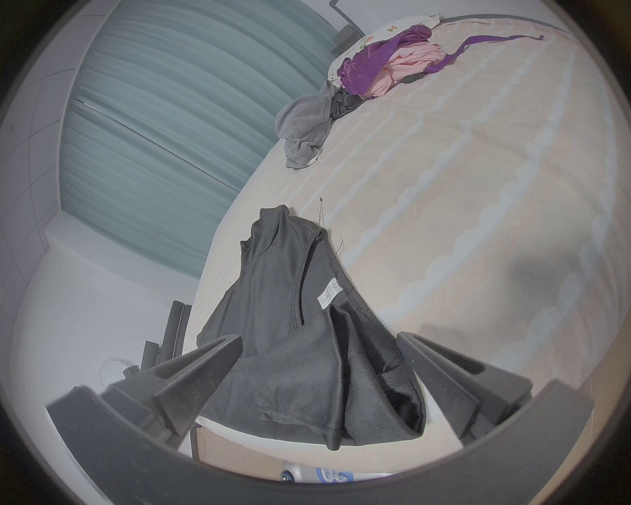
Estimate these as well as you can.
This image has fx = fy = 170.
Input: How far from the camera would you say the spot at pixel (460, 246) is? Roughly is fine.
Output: 103mm
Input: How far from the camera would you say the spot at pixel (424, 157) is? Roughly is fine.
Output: 155mm
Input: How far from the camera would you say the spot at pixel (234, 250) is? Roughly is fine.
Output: 554mm
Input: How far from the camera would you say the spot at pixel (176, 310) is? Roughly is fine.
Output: 1797mm
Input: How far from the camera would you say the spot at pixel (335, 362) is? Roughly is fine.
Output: 131mm
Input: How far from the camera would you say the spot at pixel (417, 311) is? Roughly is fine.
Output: 111mm
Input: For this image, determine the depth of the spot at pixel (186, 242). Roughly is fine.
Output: 1858mm
